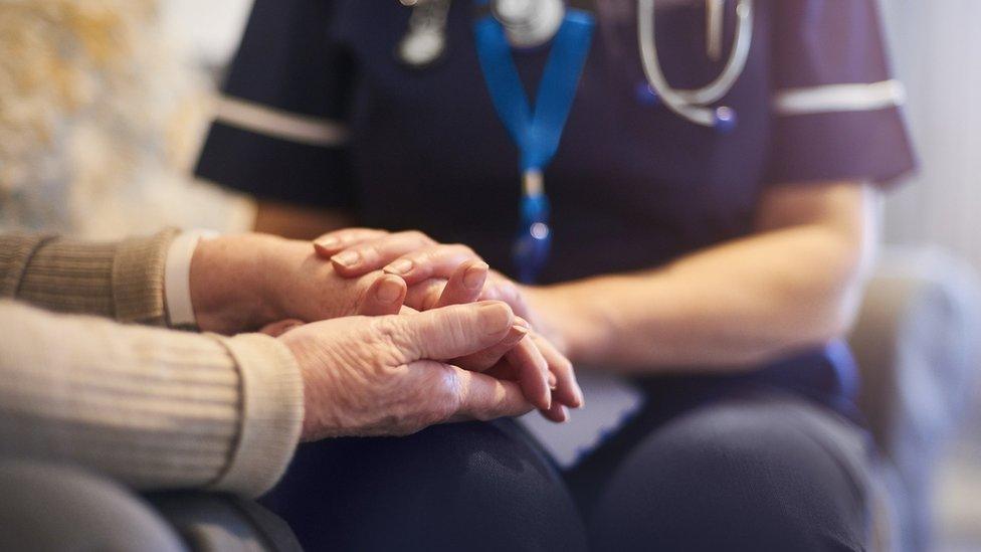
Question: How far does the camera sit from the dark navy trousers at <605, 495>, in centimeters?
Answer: roughly 100.4 centimeters

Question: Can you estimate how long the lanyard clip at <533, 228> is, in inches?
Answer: roughly 3.4 inches

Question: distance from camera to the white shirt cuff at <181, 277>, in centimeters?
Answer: roughly 95.9 centimeters

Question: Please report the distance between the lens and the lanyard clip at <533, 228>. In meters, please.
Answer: roughly 1.116 meters

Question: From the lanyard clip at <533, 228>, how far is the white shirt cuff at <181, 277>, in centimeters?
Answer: roughly 28.6 centimeters

